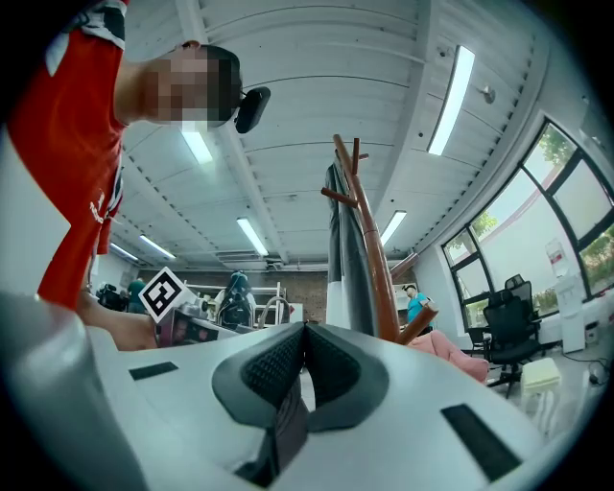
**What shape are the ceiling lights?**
They are long, narrow rectangles.

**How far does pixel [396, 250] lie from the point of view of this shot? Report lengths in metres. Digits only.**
3.64

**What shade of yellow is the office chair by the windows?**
It's not yellow; it's black.

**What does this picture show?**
A fisheye view past a black gripper shows a bright room with a wooden coat stand, a person in a red top leaning in on the left, and windows and an office chair on the right.

